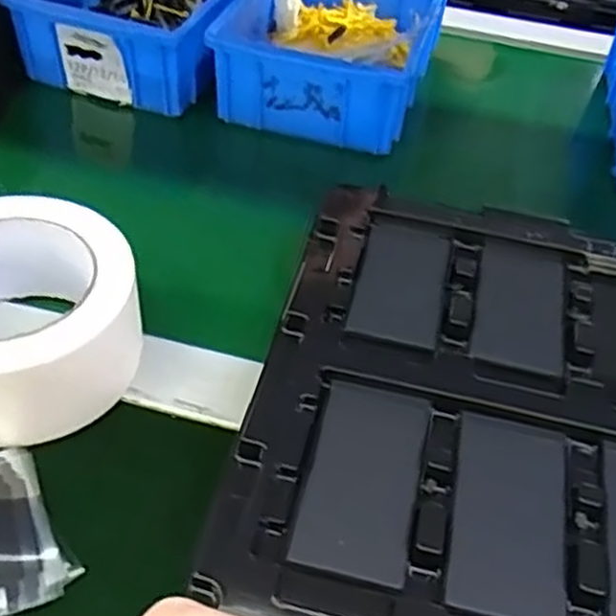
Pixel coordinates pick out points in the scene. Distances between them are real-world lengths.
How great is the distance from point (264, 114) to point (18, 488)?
0.312 metres

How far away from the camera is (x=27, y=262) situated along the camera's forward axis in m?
0.409

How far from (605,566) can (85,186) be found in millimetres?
473

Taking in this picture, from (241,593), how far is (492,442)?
0.414 feet

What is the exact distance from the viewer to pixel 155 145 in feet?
1.890

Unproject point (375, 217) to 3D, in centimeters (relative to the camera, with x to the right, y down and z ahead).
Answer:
(3.7, -5.0, 43.4)

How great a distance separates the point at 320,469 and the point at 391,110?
278 mm

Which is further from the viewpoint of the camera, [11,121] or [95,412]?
[11,121]

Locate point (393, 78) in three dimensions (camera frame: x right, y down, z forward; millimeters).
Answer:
(53, -144, 489)

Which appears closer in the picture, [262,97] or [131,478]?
[131,478]

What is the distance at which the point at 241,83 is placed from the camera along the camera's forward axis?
0.523 m

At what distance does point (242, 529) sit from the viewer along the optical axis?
287 mm

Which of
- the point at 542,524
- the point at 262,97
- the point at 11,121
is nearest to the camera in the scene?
the point at 542,524

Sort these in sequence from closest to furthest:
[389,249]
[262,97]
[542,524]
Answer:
[542,524] → [389,249] → [262,97]

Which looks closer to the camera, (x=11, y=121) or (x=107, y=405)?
(x=107, y=405)

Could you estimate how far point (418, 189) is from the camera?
56.6 cm

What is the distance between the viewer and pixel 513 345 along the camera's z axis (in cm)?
36.8

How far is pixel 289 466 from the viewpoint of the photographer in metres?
0.305

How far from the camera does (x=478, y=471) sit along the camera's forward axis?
12.38 inches

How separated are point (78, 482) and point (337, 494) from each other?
0.118 m

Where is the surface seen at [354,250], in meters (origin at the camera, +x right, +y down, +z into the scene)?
(0.025, -0.030, 0.408)

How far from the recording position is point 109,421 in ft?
1.178

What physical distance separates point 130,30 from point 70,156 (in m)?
0.123
